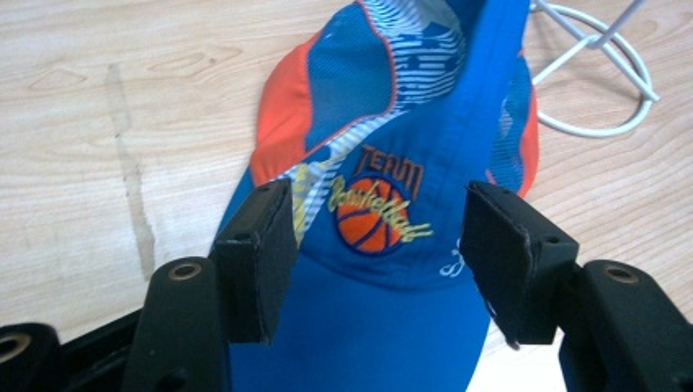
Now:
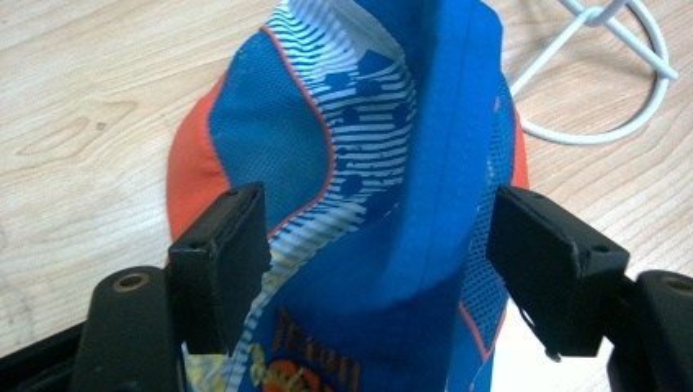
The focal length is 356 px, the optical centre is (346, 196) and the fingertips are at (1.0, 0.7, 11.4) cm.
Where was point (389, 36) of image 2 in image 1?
[449, 10]
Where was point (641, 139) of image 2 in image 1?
[628, 140]
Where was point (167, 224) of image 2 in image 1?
[254, 133]
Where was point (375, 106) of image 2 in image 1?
[433, 57]
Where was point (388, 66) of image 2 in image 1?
[445, 32]
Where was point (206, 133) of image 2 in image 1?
[304, 63]
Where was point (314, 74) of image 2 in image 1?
[390, 33]
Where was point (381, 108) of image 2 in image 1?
[437, 59]
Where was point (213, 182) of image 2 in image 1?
[299, 102]
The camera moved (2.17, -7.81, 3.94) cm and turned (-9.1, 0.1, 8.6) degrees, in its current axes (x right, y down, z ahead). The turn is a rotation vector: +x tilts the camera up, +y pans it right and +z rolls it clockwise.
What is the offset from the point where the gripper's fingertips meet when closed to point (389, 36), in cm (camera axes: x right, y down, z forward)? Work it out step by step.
In image 1: (449, 10)
Lens distortion: small
Corrected for the turn = (449, 10) rotated by (9.1, -0.1, -8.6) degrees = (423, -84)
Parallax in y = -84 - 36 = -120 px
Pixels from centre = -84 - 196 = -280 px
Depth = (focal length × move down - pixels from centre × move ahead) / parallax = (356 × (-7.81) - (-280) × 3.94) / (-120) = (-2780.36 - (-1103.2)) / (-120) = -1677.16 / (-120) = 14.0 cm
Right of the camera = (x - centre x) × depth / focal length = (389 - 346) × 14.0 / 356 = 1.7 cm
Down from the camera = (y - centre y) × depth / focal length = (36 - 196) × 14.0 / 356 = -6.3 cm
From the fingertips = (right, down, depth) - fingertips = (1.7, -6.3, 14.0) - (1.0, 0.7, 11.4) = (0.7, -7.0, 2.6) cm
Between the fingers? no
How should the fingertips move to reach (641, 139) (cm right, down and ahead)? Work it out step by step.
In image 1: (628, 140)
Lens distortion: small
Corrected for the turn = (628, 140) rotated by (9.1, -0.1, -8.6) degrees = (624, 36)
Parallax in y = 36 - 139 = -103 px
Pixels from centre = 36 - 196 = -160 px
Depth = (focal length × move down - pixels from centre × move ahead) / parallax = (356 × (-7.81) - (-160) × 3.94) / (-103) = (-2780.36 - (-630.4)) / (-103) = -2149.96 / (-103) = 20.9 cm
Right of the camera ≈ 17.5 cm
Down from the camera ≈ -3.4 cm
From the fingertips = (right, down, depth) - fingertips = (17.5, -3.4, 20.9) - (1.0, 0.7, 11.4) = (16.5, -4.1, 9.5) cm
Between the fingers? no
